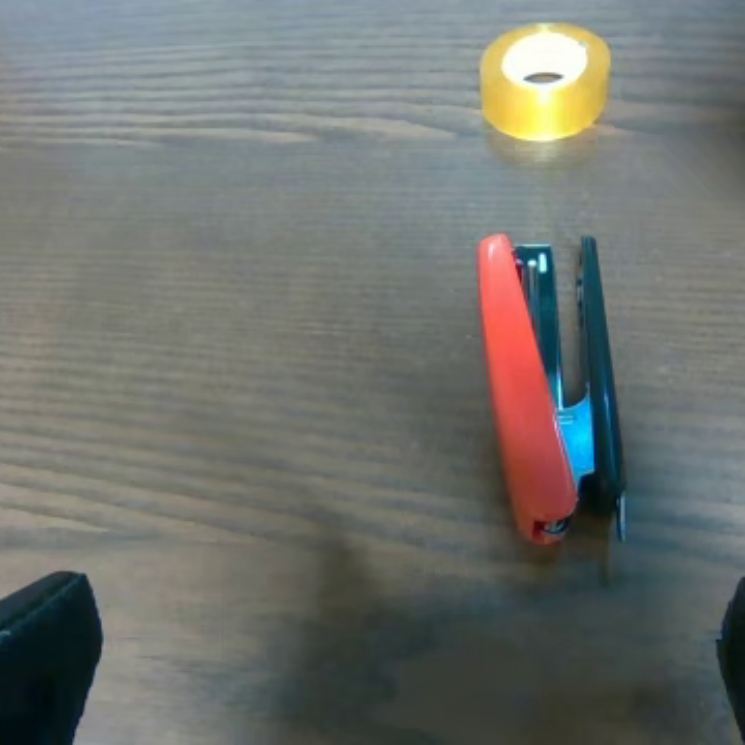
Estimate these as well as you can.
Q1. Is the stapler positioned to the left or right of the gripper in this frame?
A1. To grasp the stapler, the jaws have to slide right.

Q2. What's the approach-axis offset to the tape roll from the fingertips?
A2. The fingertips would draw even with the tape roll after a forward move of 23.5cm.

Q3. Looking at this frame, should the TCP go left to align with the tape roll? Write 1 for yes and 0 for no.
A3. 0

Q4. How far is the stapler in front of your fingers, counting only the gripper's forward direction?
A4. The approach depth from the fingertips to the stapler is about 8.5cm.

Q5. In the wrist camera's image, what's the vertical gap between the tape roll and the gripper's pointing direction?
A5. Aligning the fingers with the tape roll, as seen in the wrist camera, takes a vertical move of 6.7cm up.

